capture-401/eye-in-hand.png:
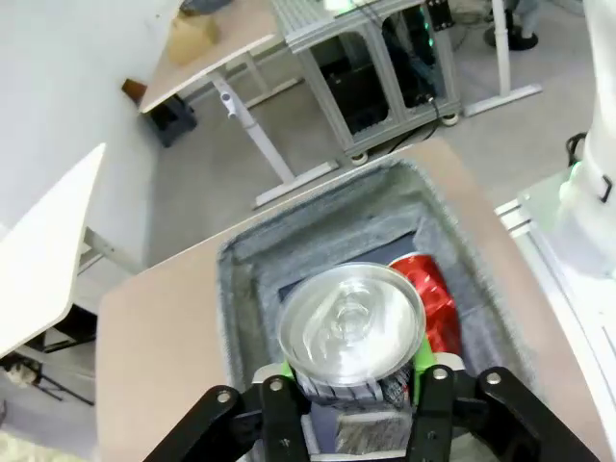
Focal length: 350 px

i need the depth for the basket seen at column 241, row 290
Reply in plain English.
Close to 35.2 centimeters.
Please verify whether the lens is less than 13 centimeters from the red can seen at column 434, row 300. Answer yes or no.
No
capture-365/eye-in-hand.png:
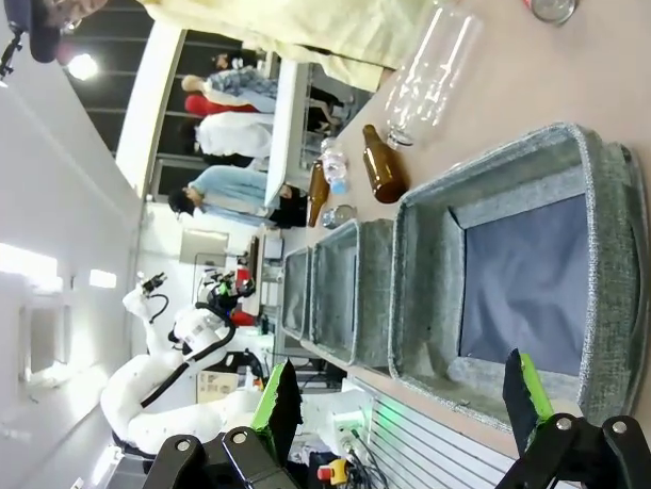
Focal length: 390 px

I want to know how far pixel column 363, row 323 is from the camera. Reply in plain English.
It's roughly 53.0 centimeters from the lens.
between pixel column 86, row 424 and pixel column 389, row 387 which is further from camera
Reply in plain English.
It would be pixel column 86, row 424.
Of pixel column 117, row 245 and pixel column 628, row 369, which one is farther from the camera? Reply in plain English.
Pixel column 117, row 245 sits farther back.
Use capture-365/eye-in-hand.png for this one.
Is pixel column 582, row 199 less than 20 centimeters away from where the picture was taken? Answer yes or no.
No
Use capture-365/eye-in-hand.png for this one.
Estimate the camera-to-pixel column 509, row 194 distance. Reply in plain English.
The depth is 37.2 centimeters.
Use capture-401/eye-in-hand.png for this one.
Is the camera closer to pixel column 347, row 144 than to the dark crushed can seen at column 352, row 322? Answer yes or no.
No
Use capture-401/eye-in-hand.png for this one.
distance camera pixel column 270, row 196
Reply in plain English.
About 175.3 centimeters from the camera.
